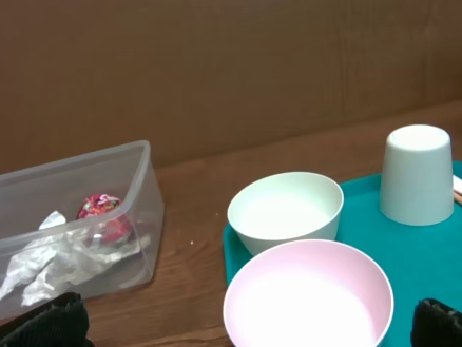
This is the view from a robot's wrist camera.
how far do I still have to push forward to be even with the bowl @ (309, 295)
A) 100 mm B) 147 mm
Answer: B) 147 mm
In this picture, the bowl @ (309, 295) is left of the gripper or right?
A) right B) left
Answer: A) right
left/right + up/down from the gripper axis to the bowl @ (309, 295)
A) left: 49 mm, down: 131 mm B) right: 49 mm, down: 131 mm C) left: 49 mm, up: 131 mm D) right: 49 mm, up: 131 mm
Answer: B) right: 49 mm, down: 131 mm
